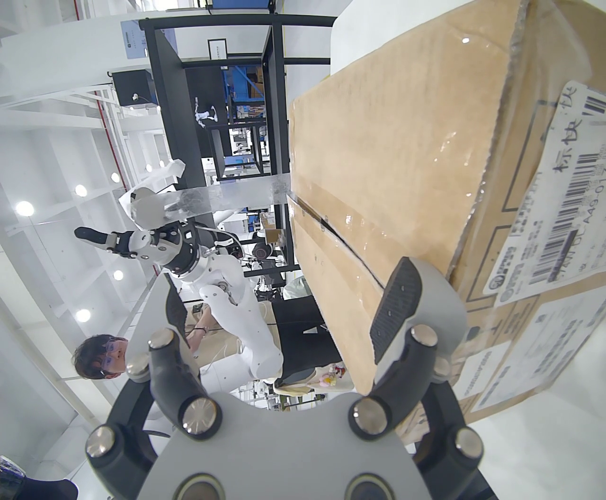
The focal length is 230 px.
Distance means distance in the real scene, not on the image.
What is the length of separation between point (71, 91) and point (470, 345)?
5281mm

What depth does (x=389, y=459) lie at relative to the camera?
0.160 feet

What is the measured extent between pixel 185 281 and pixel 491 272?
436 millimetres

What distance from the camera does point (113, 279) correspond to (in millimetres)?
4212

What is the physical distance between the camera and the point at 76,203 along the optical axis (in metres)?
3.638

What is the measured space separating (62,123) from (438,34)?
18.388ft

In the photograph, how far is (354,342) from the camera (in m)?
0.194

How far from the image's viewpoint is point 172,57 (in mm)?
695

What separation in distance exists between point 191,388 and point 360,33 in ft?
1.856

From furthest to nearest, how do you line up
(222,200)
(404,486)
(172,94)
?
(172,94), (222,200), (404,486)

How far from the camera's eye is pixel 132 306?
15.127 ft

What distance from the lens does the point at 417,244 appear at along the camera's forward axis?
4.10 inches

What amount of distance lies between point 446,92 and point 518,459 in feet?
1.186

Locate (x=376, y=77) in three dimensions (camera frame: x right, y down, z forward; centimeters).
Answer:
(4.2, -9.1, 11.5)

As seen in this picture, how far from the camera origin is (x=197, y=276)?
41.5cm

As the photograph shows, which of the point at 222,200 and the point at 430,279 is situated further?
the point at 222,200

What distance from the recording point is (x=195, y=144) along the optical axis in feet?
2.824

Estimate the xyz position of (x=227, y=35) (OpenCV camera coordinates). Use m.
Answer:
(-1.048, -3.185, 3.165)

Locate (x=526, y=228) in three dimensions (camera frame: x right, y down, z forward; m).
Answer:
(0.093, -0.009, 0.087)

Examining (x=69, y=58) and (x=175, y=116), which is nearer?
(x=175, y=116)

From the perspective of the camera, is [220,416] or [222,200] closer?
[220,416]

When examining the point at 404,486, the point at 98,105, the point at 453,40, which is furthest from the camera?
the point at 98,105

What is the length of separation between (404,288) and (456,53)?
0.284 ft
